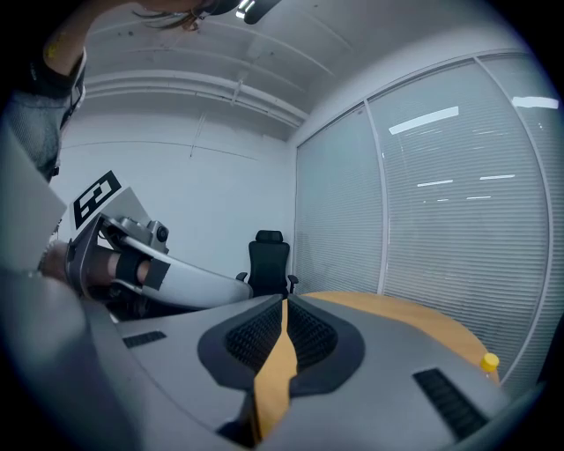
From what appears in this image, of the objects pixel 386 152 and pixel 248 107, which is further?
pixel 248 107

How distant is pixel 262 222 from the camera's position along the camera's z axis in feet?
5.64

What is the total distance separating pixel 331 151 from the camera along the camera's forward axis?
3.957ft

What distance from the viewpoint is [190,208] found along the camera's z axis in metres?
1.32

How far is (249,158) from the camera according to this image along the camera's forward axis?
1644 millimetres

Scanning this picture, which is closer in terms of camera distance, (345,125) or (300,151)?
(345,125)

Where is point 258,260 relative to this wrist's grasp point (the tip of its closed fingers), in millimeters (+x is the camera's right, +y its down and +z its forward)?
(-303, 327, 1474)

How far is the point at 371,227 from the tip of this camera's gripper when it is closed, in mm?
1016

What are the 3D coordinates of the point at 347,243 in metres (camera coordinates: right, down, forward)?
(0.529, 0.121, 1.050)

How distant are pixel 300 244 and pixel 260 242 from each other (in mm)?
500

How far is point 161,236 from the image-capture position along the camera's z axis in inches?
4.52

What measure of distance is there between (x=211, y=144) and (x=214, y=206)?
80.8 cm

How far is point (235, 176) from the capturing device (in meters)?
1.56

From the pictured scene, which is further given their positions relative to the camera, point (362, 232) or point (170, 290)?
point (362, 232)

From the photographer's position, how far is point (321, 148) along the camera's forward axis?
133.3 cm

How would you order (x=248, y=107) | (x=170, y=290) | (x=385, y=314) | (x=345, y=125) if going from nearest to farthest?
(x=170, y=290) < (x=385, y=314) < (x=345, y=125) < (x=248, y=107)

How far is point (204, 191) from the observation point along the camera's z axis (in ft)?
4.58

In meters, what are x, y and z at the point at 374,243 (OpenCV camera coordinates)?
(0.654, 0.104, 0.852)

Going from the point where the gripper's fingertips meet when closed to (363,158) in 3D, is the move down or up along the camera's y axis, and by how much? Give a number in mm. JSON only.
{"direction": "up", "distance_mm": 636}

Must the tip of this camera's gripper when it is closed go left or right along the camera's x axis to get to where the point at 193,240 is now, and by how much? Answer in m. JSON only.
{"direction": "left", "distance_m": 1.019}

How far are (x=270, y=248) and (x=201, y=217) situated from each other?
89.6 cm

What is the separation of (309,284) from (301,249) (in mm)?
412

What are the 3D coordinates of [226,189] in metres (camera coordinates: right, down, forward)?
(-0.705, -0.477, 1.511)

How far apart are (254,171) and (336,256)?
143.9 centimetres

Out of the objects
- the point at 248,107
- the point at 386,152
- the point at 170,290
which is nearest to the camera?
the point at 170,290

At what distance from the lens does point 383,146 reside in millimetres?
772

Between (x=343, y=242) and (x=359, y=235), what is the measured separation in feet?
0.55
